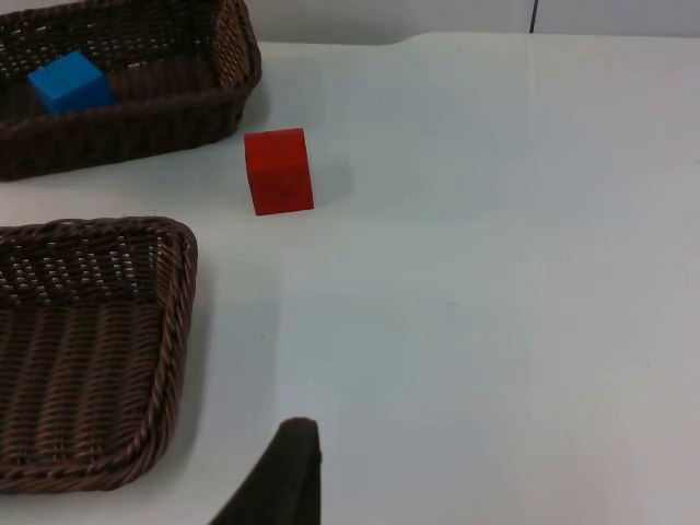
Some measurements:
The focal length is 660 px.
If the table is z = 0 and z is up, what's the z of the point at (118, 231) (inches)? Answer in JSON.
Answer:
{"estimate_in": 2.4}
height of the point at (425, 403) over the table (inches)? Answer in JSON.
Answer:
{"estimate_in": 0.0}
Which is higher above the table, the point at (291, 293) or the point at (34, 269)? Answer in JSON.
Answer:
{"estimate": "point at (34, 269)"}
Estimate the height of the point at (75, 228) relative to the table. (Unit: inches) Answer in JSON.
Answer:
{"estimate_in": 2.5}
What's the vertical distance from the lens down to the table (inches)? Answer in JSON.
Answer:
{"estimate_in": 15.2}
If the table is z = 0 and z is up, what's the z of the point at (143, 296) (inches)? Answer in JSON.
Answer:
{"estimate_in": 0.6}
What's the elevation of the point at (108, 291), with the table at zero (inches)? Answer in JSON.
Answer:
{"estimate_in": 0.7}
